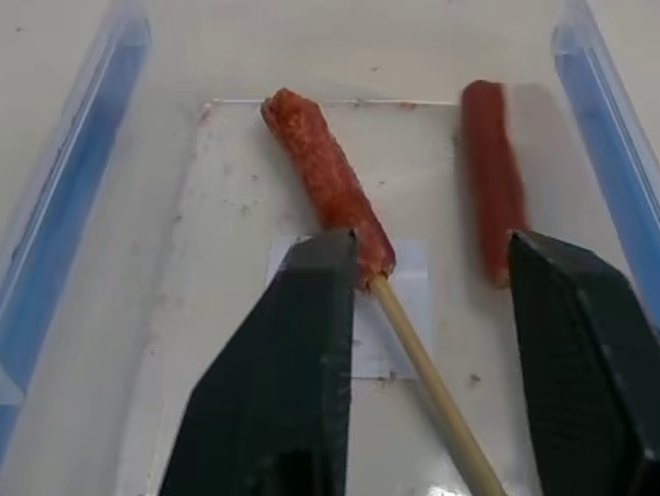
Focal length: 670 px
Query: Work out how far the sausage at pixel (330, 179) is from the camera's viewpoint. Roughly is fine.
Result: Roughly 8 inches from the viewpoint.
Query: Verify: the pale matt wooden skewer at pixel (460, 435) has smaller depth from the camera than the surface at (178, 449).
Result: no
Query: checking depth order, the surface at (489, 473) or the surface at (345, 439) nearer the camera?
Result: The surface at (345, 439) sits closer.
